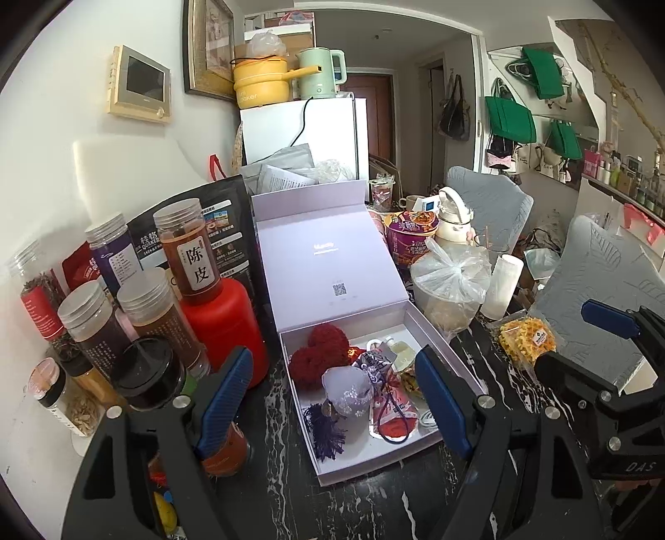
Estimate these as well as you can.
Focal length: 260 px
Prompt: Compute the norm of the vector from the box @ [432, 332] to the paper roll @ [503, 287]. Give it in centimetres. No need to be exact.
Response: About 18 cm

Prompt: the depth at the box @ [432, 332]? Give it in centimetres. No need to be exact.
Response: About 36 cm

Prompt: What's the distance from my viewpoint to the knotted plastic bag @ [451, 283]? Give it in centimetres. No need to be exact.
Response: About 39 cm

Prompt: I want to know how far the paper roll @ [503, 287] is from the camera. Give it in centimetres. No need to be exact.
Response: About 39 cm

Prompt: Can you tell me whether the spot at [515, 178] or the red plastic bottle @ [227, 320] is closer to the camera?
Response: The red plastic bottle @ [227, 320]

